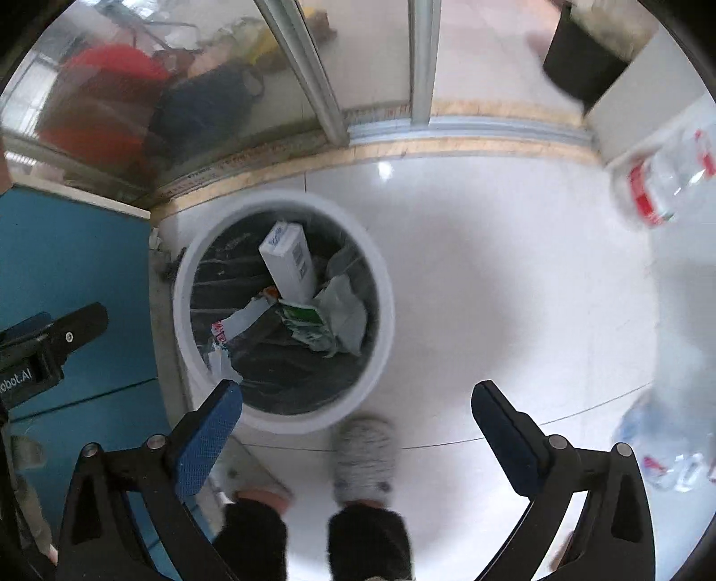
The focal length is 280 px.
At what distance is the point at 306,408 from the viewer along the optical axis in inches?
10.82

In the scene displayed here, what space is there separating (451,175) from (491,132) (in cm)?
15.3

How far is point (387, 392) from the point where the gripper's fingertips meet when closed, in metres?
0.395

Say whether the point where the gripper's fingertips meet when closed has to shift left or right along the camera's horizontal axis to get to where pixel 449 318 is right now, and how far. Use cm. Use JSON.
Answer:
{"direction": "right", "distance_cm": 16.8}

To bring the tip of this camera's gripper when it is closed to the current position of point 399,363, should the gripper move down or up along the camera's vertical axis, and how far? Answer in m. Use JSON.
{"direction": "down", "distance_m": 0.073}

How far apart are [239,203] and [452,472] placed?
0.605m

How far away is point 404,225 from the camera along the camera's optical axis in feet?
1.611

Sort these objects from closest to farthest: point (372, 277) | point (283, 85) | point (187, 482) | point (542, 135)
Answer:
point (187, 482), point (372, 277), point (283, 85), point (542, 135)

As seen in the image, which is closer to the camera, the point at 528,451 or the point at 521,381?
the point at 528,451

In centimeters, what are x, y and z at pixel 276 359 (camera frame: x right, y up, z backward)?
(-11.2, -8.0, -37.1)

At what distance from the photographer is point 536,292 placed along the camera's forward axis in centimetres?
45.4

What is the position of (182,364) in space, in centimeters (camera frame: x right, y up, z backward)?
(-41.4, -14.7, -55.4)

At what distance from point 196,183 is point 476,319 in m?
0.695

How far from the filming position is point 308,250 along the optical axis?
1.046 feet

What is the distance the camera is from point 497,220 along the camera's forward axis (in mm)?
465

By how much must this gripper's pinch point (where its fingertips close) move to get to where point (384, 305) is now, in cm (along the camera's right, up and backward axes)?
(2.3, 3.5, -9.8)

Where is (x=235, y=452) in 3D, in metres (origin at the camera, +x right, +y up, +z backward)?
(-0.281, -0.347, -0.531)

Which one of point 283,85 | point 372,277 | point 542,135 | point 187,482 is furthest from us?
point 542,135

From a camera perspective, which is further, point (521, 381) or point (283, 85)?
point (521, 381)

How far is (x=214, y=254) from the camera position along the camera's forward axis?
0.949 feet

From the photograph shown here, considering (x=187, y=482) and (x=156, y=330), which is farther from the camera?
(x=156, y=330)

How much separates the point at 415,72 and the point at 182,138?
0.446 m

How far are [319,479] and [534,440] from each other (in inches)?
22.80

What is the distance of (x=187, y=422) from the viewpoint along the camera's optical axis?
2.87 inches

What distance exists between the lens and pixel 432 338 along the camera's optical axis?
48.5cm

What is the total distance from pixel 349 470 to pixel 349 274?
0.383m

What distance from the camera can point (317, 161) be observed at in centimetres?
51.3
